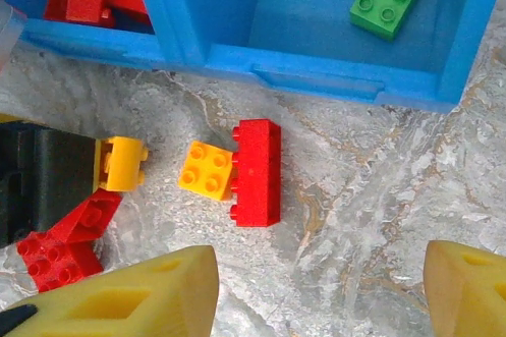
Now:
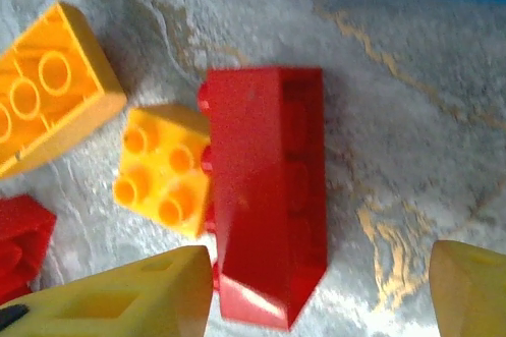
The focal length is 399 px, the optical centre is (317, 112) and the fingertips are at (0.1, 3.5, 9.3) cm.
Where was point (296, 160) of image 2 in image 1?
[271, 160]
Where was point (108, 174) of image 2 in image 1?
[161, 182]
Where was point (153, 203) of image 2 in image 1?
[202, 182]
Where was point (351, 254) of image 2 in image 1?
[292, 212]
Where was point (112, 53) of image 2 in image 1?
[174, 118]
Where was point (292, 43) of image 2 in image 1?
[268, 116]
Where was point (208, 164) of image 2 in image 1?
[235, 160]
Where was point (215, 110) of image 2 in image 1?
[242, 136]
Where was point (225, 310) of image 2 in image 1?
[239, 222]
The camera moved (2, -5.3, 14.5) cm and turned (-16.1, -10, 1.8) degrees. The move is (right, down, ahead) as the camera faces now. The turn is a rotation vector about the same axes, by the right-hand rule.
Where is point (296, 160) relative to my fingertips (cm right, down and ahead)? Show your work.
In image 1: (271, 160)
Lens distortion: small
Corrected for the turn = (271, 160) rotated by (16.1, 10, -1.8) degrees = (341, 47)
Shift in y = 47 − 160 = -113 px
Pixels from centre = 47 − 112 = -65 px
Depth = (focal length × move down − pixels from centre × move ahead) / shift = (399 × (-5.3) − (-65) × 14.5) / (-113) = (-2114.7 − (-942.5)) / (-113) = -1172.2 / (-113) = 10.4 cm
Right of the camera = (x − centre x) × depth / focal length = (296 − 317) × 10.4 / 399 = -0.5 cm
Down from the camera = (y − centre y) × depth / focal length = (160 − 112) × 10.4 / 399 = 1.3 cm
From the fingertips = (right, down, depth) − fingertips = (-0.5, 1.3, 10.4) − (0.1, 3.5, 9.3) = (-0.6, -2.2, 1.1) cm
Would the fingertips close on that exact spot? no
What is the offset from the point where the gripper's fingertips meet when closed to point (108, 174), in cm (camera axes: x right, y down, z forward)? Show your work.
In image 1: (161, 182)
Lens distortion: small
Corrected for the turn = (161, 182) rotated by (16.1, 10, -1.8) degrees = (239, 72)
Shift in x = 239 − 108 = 131 px
Pixels from centre = 239 − 317 = -78 px
Depth = (focal length × move right − pixels from centre × move ahead) / shift = (399 × 2 − (-78) × 14.5) / 131 = (798 − (-1131)) / 131 = 1929 / 131 = 14.7 cm
Right of the camera = (x − centre x) × depth / focal length = (108 − 317) × 14.7 / 399 = -7.7 cm
Down from the camera = (y − centre y) × depth / focal length = (174 − 112) × 14.7 / 399 = 2.3 cm
From the fingertips = (right, down, depth) − fingertips = (-7.7, 2.3, 14.7) − (0.1, 3.5, 9.3) = (-7.8, -1.2, 5.4) cm
Would the fingertips close on that exact spot? no
